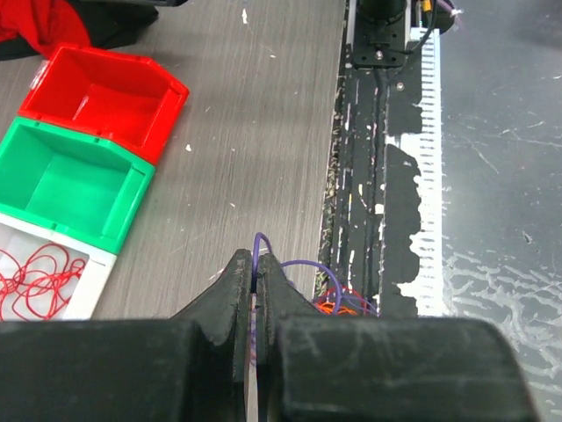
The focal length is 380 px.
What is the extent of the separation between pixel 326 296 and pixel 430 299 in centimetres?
11.6

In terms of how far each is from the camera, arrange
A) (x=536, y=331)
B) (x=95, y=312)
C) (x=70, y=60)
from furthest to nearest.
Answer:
(x=70, y=60) > (x=95, y=312) > (x=536, y=331)

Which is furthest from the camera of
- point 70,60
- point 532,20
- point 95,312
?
point 532,20

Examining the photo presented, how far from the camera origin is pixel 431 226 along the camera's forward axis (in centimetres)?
46.3

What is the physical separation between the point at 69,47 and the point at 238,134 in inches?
9.95

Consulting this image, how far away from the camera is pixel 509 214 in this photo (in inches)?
18.15

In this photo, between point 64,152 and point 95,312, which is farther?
point 64,152

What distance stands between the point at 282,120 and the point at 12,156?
0.35 m

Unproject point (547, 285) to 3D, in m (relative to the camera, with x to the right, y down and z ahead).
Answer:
(0.294, 0.082, 0.434)

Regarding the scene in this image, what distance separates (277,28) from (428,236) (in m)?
0.37

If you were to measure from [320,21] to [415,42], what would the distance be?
5.58 inches

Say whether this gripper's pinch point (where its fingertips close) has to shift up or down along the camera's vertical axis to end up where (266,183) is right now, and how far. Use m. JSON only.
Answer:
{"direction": "up", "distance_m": 0.055}

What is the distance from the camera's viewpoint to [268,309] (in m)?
0.09

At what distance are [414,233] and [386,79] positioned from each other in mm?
218

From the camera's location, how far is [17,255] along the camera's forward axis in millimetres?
472

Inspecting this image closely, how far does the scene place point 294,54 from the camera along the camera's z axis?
55.6 centimetres

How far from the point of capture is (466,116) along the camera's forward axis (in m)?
0.51

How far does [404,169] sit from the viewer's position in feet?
1.59

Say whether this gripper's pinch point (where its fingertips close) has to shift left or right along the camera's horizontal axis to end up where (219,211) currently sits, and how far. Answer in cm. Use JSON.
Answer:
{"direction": "left", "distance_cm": 6.9}

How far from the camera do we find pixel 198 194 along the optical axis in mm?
495

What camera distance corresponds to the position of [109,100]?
548mm

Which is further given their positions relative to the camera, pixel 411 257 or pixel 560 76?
pixel 560 76

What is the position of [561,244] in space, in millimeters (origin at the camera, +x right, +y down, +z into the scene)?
(318, 38, 447)

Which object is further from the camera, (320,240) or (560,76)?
(560,76)

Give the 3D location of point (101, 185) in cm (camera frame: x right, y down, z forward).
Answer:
(-24.6, -3.4, 50.5)

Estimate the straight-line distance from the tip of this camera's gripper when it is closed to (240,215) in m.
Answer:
0.34

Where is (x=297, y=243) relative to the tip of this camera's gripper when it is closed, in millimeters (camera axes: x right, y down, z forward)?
(31, 21, 320)
